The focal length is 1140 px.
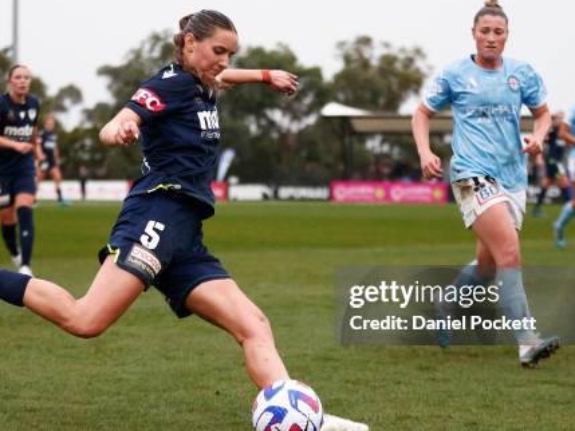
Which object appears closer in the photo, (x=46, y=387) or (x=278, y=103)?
(x=46, y=387)

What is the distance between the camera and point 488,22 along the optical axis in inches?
290

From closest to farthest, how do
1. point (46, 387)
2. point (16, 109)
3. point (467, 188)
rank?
point (46, 387), point (467, 188), point (16, 109)

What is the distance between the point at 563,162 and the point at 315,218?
1040 cm

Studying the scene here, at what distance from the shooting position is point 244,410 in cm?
581

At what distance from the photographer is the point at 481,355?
787cm

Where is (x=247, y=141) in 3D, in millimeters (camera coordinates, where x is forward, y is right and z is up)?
(75077, -2650, 4901)

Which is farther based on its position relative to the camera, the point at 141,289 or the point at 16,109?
the point at 16,109

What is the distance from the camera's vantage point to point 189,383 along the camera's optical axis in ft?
21.4

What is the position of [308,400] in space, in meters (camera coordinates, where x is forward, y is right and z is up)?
(5.03, 0.09, -0.82)

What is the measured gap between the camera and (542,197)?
31207 mm

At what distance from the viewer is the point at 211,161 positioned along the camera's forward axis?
211 inches

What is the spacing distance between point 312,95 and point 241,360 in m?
73.1

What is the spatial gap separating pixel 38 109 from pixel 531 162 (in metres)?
36.2

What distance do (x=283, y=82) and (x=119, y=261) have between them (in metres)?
1.25

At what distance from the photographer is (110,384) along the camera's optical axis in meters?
6.44

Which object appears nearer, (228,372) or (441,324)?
(228,372)

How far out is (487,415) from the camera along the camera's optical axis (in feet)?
18.7

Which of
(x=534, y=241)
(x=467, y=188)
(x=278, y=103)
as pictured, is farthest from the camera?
(x=278, y=103)

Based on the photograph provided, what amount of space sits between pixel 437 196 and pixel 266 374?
147 ft

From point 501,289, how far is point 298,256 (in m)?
8.79

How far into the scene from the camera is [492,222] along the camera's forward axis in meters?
7.38

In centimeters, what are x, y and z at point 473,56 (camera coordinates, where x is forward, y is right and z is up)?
(768, 125, 106)
